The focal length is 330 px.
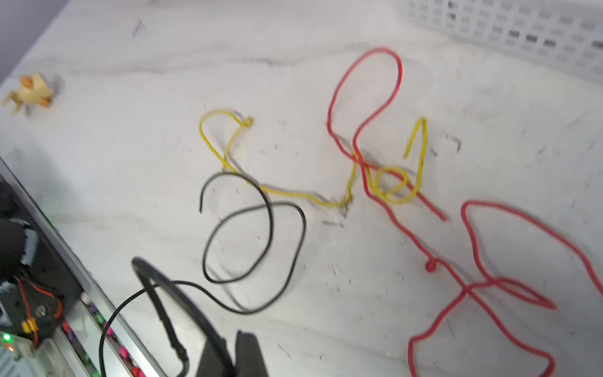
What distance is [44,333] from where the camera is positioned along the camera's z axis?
0.277 meters

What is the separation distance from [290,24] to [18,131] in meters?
0.379

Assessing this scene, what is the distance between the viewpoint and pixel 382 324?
252 millimetres

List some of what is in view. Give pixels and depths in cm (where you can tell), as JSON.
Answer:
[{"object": "marble table", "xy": [222, 28], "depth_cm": 36.0}, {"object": "black cable", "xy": [139, 266]}, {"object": "yellow cable", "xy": [298, 195]}]

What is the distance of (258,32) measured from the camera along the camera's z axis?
349 millimetres

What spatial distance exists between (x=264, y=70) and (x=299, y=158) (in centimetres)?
10.1

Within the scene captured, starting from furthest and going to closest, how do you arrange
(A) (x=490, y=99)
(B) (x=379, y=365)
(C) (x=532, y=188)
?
(A) (x=490, y=99), (C) (x=532, y=188), (B) (x=379, y=365)

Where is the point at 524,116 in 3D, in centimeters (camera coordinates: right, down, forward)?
(15.6, -5.1, 28.0)

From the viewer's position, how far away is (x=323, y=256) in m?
0.270

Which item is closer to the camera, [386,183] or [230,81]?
[386,183]

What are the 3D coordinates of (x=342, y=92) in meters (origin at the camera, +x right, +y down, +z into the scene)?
(0.034, -0.082, 0.310)

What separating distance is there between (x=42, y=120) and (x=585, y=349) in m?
0.538

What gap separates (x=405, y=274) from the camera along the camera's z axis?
0.259 m

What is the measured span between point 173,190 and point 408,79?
230 millimetres

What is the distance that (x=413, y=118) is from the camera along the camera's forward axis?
0.293 m

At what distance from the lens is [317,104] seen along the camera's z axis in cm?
31.0

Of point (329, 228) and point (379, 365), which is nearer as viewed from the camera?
point (379, 365)

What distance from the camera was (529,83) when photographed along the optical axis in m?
0.288
